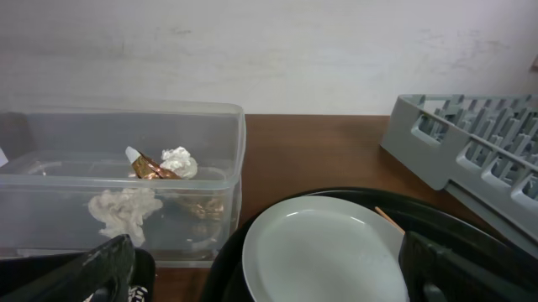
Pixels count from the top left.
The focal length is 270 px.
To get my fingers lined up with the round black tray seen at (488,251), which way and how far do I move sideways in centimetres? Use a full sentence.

Compared with the fingertips, the round black tray seen at (488,251) sits off to the side by 25.8 cm right.

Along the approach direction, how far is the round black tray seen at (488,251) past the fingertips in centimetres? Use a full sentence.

The approach-axis offset between the TCP and the round black tray seen at (488,251) is 16.4 cm.

